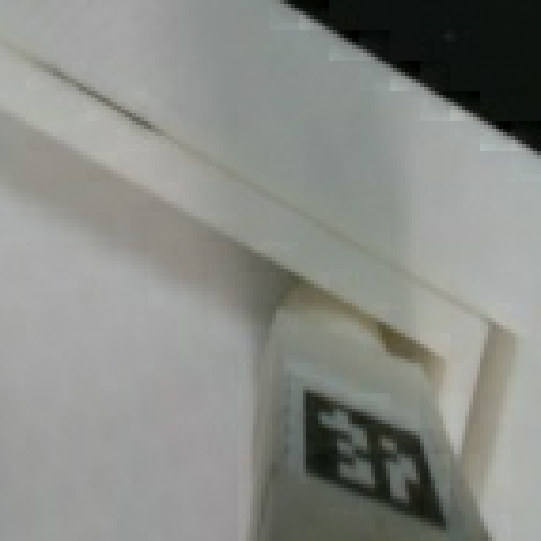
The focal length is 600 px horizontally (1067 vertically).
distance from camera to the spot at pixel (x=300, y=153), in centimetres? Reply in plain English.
In camera coordinates, the spot at pixel (x=300, y=153) has a depth of 11.8 cm.
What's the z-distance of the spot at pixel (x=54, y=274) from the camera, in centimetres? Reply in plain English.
From the viewpoint of this photo, the spot at pixel (x=54, y=274) is 14.6 cm away.
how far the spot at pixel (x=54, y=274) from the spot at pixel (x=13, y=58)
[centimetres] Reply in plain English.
The direct distance between the spot at pixel (x=54, y=274) and the spot at pixel (x=13, y=58) works out to 3.7 cm.
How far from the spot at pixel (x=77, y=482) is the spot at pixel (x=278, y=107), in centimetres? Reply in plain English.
The spot at pixel (x=278, y=107) and the spot at pixel (x=77, y=482) sit about 7.7 cm from each other.
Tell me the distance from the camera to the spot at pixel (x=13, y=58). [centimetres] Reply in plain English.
From the look of it, the spot at pixel (x=13, y=58) is 11.8 cm from the camera.
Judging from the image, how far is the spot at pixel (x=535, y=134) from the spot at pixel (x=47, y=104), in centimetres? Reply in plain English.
The segment joining the spot at pixel (x=535, y=134) and the spot at pixel (x=47, y=104) has a length of 11.0 cm.
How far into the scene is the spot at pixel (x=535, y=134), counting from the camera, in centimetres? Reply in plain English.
In this image, the depth of the spot at pixel (x=535, y=134) is roughly 14.2 cm.
